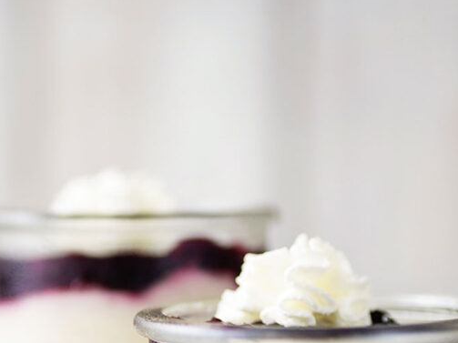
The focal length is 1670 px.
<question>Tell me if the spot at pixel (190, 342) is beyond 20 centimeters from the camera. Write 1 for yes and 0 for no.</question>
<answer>1</answer>
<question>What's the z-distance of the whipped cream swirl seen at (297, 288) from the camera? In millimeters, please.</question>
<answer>about 334 millimeters</answer>
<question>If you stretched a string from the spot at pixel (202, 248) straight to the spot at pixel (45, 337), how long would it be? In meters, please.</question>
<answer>about 0.044 meters</answer>
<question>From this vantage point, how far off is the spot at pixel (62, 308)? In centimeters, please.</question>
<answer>about 40.1 centimeters</answer>
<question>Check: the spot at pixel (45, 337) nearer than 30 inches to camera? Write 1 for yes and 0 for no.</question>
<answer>1</answer>
